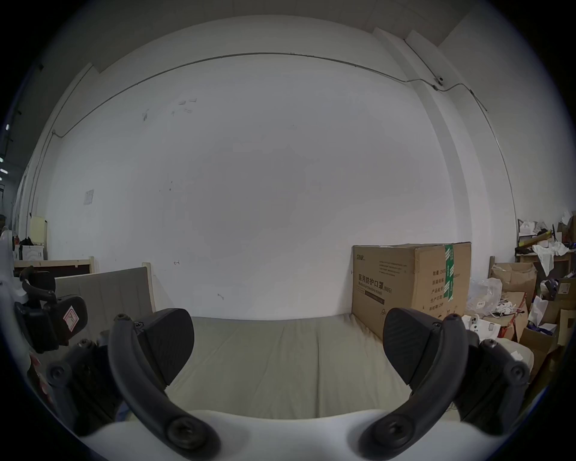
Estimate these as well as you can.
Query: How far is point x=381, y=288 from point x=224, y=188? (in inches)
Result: 45.3 in
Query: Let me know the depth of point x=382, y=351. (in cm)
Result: 57.4 cm
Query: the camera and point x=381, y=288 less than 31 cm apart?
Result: nope
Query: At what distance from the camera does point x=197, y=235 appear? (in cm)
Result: 106.5 cm
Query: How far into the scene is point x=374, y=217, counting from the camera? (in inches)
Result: 46.5 in
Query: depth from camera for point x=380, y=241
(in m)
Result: 1.177 m
